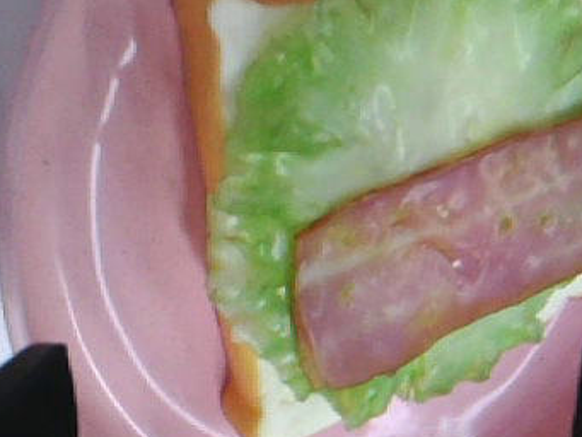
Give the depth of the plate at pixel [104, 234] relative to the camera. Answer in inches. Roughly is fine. 7in.
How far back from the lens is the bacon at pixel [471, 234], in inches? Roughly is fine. 8in.
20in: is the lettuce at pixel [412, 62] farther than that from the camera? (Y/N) N.
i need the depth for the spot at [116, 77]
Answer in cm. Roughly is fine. 18cm.
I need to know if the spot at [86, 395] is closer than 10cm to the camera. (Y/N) N.
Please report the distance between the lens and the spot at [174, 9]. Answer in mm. 179mm.
